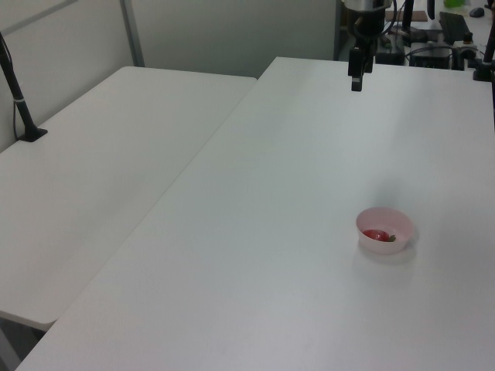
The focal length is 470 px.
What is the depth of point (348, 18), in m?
0.96
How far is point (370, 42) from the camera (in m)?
1.00
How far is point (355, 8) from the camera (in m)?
0.92
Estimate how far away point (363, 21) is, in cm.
93.9
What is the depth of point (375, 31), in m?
0.95
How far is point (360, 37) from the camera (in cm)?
96.0
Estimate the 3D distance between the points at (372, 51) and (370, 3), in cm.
14.5
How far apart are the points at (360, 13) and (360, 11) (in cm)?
2.0
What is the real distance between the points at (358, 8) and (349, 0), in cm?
2.5
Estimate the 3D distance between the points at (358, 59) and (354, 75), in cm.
3.5
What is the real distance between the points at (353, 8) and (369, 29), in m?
0.06
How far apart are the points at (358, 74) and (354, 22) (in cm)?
10.4
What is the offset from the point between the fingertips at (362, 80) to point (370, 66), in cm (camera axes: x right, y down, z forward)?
2.4, -3.6, 1.7
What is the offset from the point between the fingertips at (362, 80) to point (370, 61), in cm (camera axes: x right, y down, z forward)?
2.0, -4.6, 1.1
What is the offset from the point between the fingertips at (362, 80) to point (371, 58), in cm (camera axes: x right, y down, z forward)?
2.2, -5.1, 0.5
